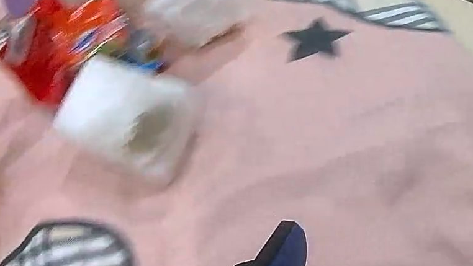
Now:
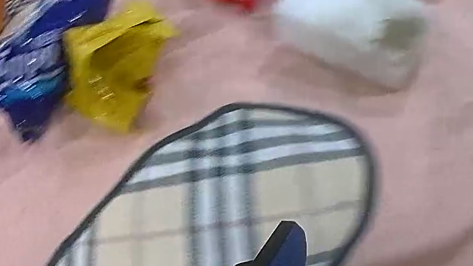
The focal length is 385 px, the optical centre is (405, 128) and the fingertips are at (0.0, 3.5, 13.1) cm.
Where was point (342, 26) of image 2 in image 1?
[104, 131]
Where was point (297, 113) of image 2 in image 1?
[84, 226]
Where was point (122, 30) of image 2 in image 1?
out of view
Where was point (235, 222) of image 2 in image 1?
out of view
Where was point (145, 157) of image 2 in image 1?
out of view
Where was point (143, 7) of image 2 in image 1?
out of view
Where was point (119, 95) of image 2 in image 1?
out of view
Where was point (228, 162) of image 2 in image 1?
out of view
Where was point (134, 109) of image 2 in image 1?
out of view
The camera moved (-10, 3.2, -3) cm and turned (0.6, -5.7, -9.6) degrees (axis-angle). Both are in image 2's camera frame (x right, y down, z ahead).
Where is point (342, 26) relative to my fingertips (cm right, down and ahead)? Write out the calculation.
In image 1: (104, 131)
Lens distortion: too large to triangulate
Depth by eye ≈ 18.8 cm
Right of the camera ≈ -3.2 cm
Down from the camera ≈ -5.2 cm
Offset = (right, down, depth) − fingertips = (-3.2, -5.2, 18.8) − (0.0, 3.5, 13.1) = (-3.2, -8.7, 5.7) cm
Between the fingers? no
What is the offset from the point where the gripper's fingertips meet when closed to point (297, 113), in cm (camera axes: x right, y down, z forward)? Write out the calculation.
In image 1: (84, 226)
Lens distortion: too large to triangulate
Depth by eye ≈ 18.2 cm
Right of the camera ≈ -5.3 cm
Down from the camera ≈ -0.7 cm
Offset = (right, down, depth) − fingertips = (-5.3, -0.7, 18.2) − (0.0, 3.5, 13.1) = (-5.3, -4.2, 5.1) cm
Between the fingers? no
